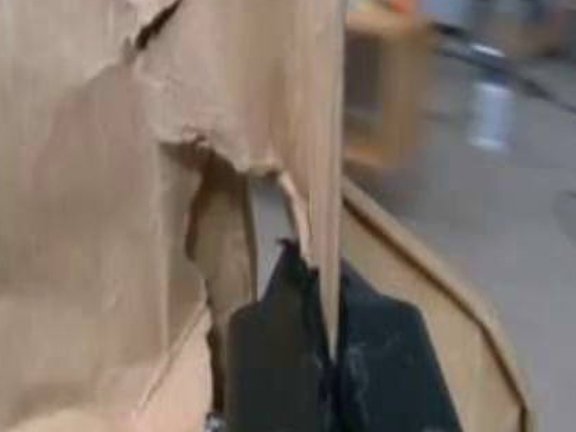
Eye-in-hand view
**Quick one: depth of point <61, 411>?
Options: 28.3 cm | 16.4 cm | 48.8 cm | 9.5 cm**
16.4 cm

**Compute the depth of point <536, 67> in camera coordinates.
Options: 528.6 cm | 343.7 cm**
343.7 cm

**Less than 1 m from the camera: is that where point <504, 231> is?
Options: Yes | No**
No

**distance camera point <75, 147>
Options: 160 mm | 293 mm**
160 mm

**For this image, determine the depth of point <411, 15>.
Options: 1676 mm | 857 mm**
1676 mm

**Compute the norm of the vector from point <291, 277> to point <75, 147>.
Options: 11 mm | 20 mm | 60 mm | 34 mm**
60 mm

